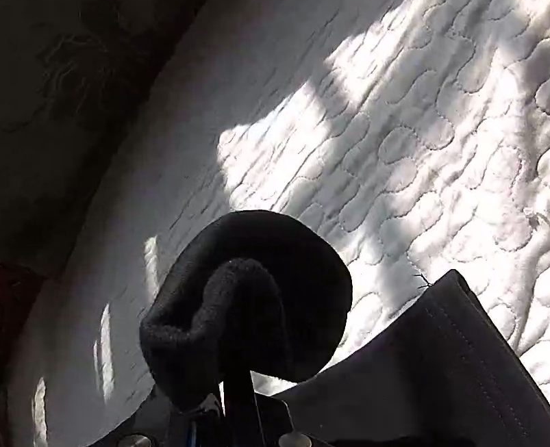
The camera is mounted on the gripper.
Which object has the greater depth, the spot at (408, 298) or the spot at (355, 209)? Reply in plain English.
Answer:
Of the two, the spot at (408, 298) and the spot at (355, 209), the farther is the spot at (355, 209).
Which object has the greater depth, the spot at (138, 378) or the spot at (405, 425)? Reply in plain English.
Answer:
Of the two, the spot at (138, 378) and the spot at (405, 425), the farther is the spot at (138, 378).
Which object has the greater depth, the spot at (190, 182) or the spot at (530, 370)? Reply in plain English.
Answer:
Of the two, the spot at (190, 182) and the spot at (530, 370), the farther is the spot at (190, 182).
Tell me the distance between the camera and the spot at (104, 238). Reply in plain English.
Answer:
In camera coordinates, the spot at (104, 238) has a depth of 44.9 cm.
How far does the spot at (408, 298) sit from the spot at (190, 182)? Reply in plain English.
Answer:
The Euclidean distance from the spot at (190, 182) to the spot at (408, 298) measures 20.5 cm.
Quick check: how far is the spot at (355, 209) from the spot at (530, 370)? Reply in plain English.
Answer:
The spot at (355, 209) and the spot at (530, 370) sit about 12.3 cm from each other.
